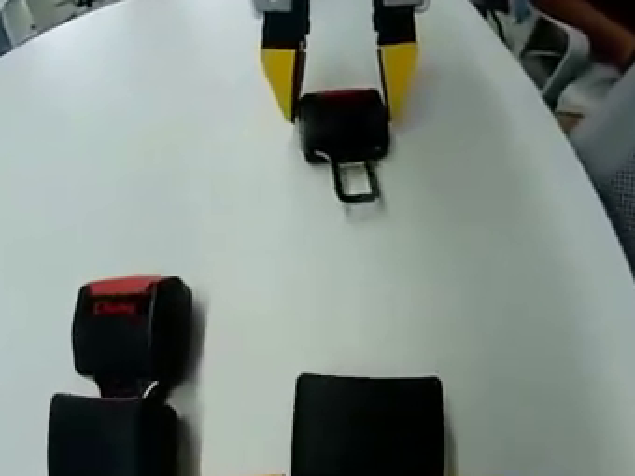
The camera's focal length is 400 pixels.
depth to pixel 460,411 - 145 mm
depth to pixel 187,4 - 447 mm
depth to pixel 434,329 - 168 mm
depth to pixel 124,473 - 113 mm
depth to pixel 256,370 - 163 mm
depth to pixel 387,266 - 188 mm
